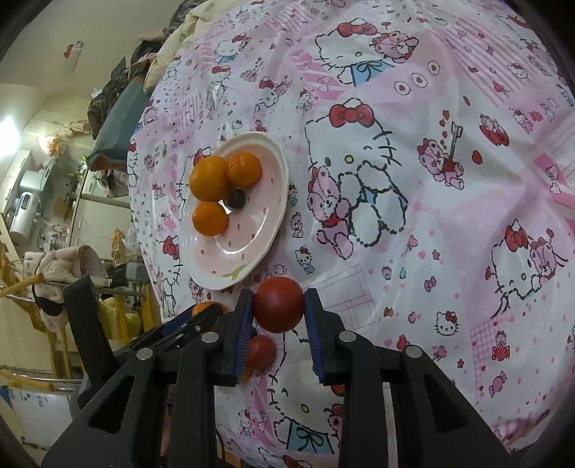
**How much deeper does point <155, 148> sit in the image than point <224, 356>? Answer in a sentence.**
The camera's distance to point <155, 148> is greater than its distance to point <224, 356> by 37.8 cm.

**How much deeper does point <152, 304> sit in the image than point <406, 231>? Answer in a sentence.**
The camera's distance to point <152, 304> is greater than its distance to point <406, 231> by 118.1 cm.

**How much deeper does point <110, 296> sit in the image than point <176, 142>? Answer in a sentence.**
The camera's distance to point <110, 296> is greater than its distance to point <176, 142> by 107.9 cm.

